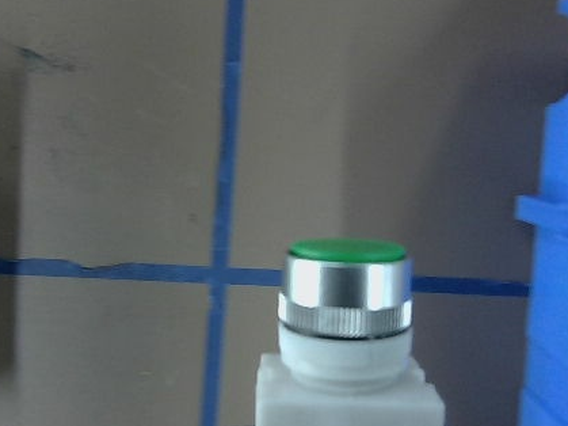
Between the surface at (347,143) and the button seen at (349,358), the one lying at greater depth is the surface at (347,143).
From the camera's viewpoint, the closer of the surface at (288,379) and the surface at (222,75) is the surface at (288,379).
The segment joining the surface at (222,75) and the button seen at (349,358) has a length of 24.3 centimetres.
